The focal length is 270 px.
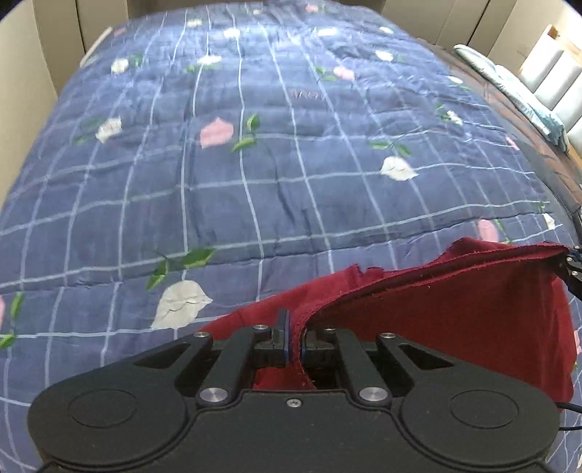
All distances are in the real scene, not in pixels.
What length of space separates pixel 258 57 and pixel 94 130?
32.4cm

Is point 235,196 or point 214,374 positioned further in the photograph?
point 235,196

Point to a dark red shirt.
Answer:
(454, 309)

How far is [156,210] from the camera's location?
0.776 ft

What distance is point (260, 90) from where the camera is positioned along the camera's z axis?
35.3 centimetres

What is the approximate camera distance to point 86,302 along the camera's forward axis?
0.611 ft

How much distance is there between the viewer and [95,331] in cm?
17.6

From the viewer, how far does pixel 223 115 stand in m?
0.313

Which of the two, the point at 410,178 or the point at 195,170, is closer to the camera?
the point at 195,170

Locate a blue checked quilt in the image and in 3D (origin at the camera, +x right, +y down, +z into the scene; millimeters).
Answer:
[254,163], at (-44, -96, 282)

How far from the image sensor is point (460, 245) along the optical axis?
0.262 m

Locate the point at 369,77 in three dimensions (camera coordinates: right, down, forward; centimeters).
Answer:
(14.2, -33.3, 42.9)

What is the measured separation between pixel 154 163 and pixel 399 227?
10.91 inches

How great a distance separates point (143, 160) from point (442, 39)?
75.67 inches

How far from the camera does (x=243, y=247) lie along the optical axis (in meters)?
0.236

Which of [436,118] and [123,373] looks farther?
[436,118]

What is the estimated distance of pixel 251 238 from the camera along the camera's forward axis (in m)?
0.242

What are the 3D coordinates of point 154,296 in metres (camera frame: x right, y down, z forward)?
(-0.117, 0.036, 0.203)

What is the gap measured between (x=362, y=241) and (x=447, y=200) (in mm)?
143
